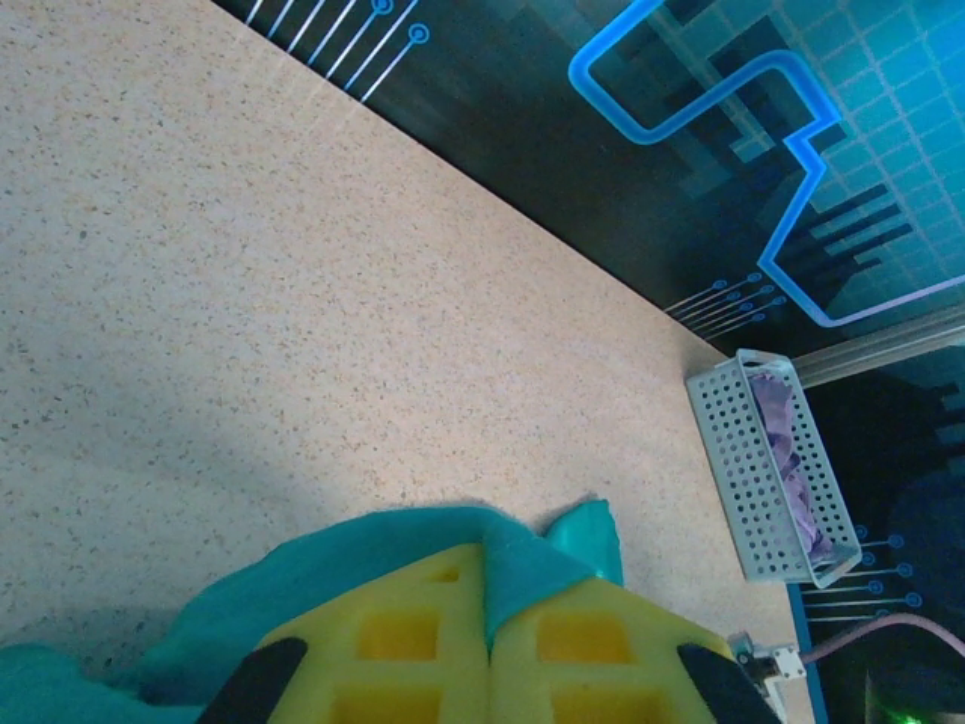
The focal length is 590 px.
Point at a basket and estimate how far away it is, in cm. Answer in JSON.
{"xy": [745, 471], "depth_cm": 72.6}
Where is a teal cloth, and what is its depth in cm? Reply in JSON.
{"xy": [172, 670], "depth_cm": 26.2}
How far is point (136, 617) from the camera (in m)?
0.29
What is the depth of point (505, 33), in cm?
48.5
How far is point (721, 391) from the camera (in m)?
0.75
